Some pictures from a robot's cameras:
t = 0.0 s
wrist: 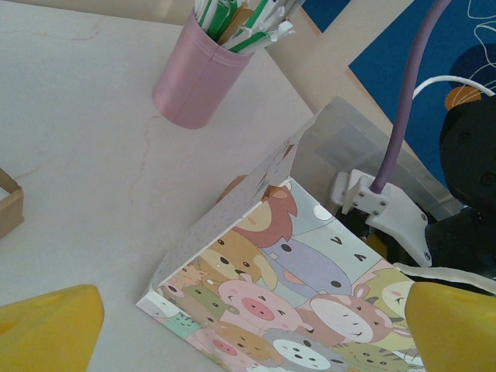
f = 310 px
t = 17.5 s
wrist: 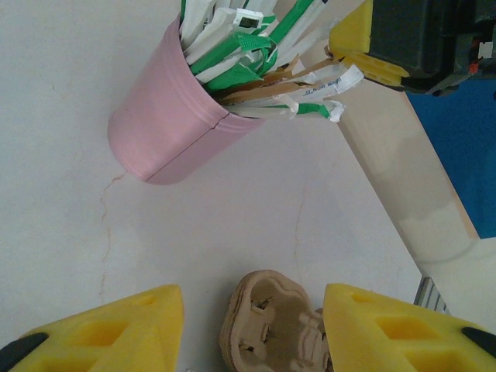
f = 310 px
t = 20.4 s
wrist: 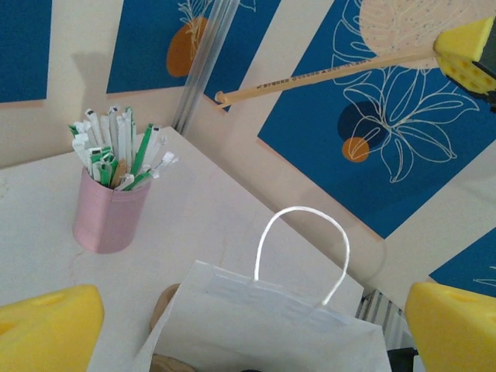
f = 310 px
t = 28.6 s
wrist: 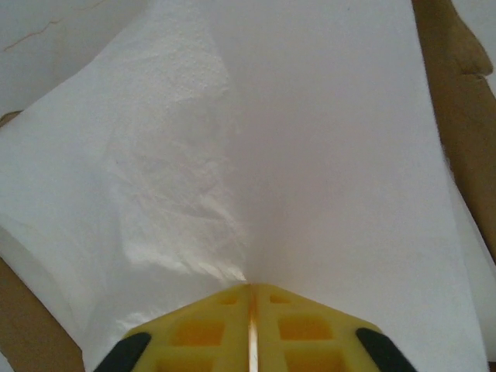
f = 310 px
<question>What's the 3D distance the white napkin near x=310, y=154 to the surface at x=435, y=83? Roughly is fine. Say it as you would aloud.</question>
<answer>six centimetres</answer>
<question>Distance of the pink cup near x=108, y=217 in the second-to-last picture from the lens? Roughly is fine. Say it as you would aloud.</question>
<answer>forty-seven centimetres</answer>
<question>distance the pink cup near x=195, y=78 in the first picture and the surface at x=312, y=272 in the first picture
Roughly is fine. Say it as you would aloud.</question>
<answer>thirty-four centimetres</answer>
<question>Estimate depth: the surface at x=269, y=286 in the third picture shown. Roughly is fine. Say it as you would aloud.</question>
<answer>thirty centimetres</answer>
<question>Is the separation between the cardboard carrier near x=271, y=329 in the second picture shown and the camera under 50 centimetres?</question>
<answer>yes</answer>
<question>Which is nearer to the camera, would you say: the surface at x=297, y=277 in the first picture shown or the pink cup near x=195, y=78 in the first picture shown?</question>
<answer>the surface at x=297, y=277 in the first picture shown</answer>
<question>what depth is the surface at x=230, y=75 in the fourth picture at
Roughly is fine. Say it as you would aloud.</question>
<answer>thirteen centimetres</answer>
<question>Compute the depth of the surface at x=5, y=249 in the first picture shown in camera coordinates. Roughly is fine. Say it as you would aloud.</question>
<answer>twenty-eight centimetres</answer>
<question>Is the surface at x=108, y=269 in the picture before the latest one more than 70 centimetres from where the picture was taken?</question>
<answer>no</answer>
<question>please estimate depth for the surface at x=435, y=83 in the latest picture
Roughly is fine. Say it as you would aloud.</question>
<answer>twelve centimetres</answer>
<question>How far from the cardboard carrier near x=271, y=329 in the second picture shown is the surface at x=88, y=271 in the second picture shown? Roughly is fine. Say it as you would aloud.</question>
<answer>twenty-one centimetres</answer>
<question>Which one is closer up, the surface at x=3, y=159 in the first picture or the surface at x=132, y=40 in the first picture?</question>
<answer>the surface at x=3, y=159 in the first picture</answer>
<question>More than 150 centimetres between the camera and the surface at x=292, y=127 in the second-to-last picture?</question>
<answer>no</answer>
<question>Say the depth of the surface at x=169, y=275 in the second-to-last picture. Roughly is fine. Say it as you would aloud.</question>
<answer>fifty-five centimetres</answer>
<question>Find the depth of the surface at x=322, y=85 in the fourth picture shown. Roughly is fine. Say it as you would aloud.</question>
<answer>twelve centimetres</answer>
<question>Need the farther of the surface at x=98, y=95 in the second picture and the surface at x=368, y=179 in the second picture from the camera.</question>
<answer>the surface at x=368, y=179 in the second picture</answer>
